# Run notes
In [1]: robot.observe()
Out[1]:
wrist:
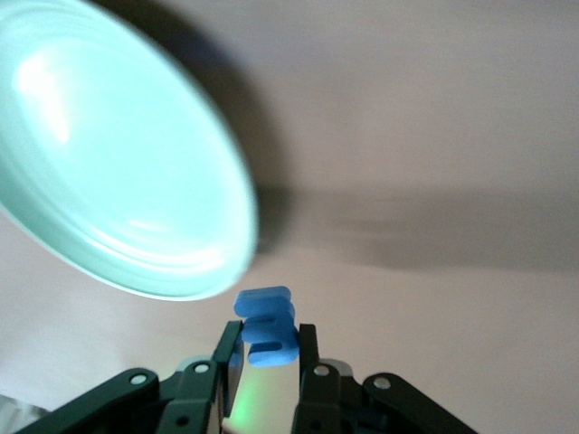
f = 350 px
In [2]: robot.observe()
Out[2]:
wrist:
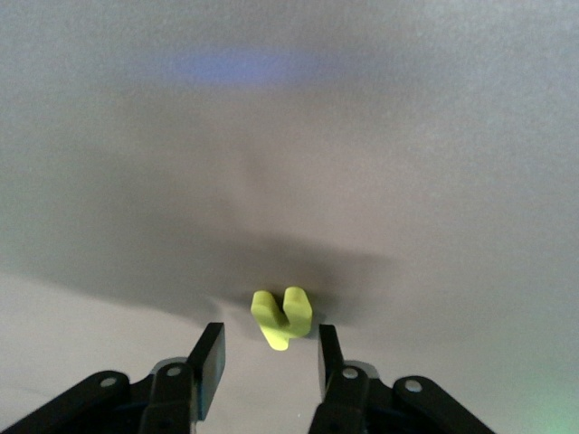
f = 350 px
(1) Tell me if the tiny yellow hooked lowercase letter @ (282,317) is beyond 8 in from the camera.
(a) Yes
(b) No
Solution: b
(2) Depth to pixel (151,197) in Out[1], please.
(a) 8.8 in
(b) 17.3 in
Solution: a
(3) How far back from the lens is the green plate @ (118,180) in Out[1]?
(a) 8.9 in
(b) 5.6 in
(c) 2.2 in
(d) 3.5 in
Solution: a
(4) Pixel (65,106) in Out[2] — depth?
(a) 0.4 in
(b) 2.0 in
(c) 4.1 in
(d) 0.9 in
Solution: c
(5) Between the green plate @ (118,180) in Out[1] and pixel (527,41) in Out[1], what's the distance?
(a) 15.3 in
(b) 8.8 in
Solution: b
